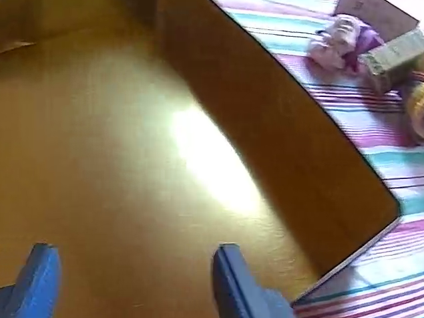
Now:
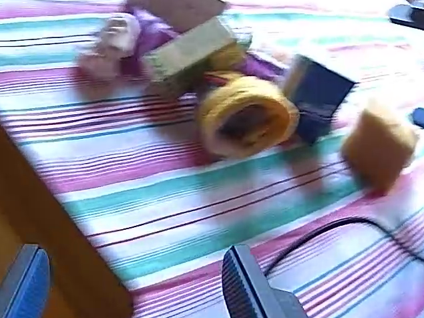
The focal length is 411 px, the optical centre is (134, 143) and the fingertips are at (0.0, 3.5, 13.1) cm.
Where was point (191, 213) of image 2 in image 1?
[403, 180]
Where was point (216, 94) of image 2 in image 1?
[422, 87]
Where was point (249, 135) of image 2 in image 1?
out of view
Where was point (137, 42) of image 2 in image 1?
[356, 42]
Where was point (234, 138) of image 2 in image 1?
out of view
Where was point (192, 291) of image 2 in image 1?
[405, 239]
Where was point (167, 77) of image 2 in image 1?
[382, 72]
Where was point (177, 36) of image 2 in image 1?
[383, 42]
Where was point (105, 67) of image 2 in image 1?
[333, 57]
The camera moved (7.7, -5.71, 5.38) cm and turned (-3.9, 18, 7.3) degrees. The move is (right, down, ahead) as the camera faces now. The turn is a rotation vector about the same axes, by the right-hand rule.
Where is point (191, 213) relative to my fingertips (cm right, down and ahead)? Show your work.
In image 1: (403, 180)
Lens distortion: noticeable, but triangulation still works here
Without the rotation = (403, 180) rotated by (3.9, -18, -7.3) degrees = (246, 126)
Parallax in y = 126 - 213 = -87 px
Pixels from centre = 126 - 143 = -17 px
Depth = (focal length × move down - pixels from centre × move ahead) / parallax = (411 × (-5.71) - (-17) × 5.38) / (-87) = (-2346.81 - (-91.46)) / (-87) = -2255.35 / (-87) = 25.9 cm
Right of the camera = (x - centre x) × depth / focal length = (191 - 134) × 25.9 / 411 = 3.6 cm
Down from the camera = (y - centre y) × depth / focal length = (213 - 143) × 25.9 / 411 = 4.4 cm
Offset = (right, down, depth) - fingertips = (3.6, 4.4, 25.9) - (0.0, 3.5, 13.1) = (3.6, 0.9, 12.8) cm
If I closed now, would that point be between the fingertips? no
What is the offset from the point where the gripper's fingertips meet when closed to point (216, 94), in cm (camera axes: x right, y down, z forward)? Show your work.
In image 1: (422, 87)
Lens distortion: too large to triangulate
Estimated depth ≈ 27.3 cm
Right of the camera = (x - centre x) × depth / focal length = (216 - 134) × 27.3 / 411 = 5.4 cm
Down from the camera = (y - centre y) × depth / focal length = (94 - 143) × 27.3 / 411 = -3.3 cm
Offset = (right, down, depth) - fingertips = (5.4, -3.3, 27.3) - (0.0, 3.5, 13.1) = (5.4, -6.8, 14.2) cm
If I closed now, would that point be between the fingertips? no
